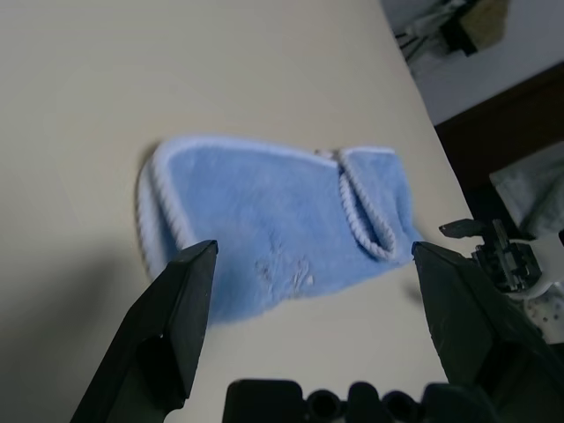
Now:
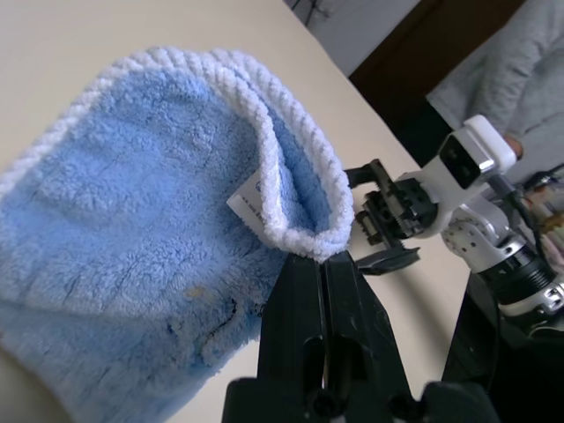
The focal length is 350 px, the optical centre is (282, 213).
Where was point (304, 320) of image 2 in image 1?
on the gripper
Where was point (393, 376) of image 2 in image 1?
on the gripper
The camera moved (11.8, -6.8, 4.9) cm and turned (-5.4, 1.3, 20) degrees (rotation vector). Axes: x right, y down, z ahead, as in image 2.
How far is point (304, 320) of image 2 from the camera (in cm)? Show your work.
Match in image 1: it moves with the camera, so can't triangulate
Estimated depth ≈ 8.0 cm
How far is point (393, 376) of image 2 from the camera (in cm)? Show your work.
Match in image 1: it moves with the camera, so can't triangulate
Estimated depth ≈ 6.9 cm
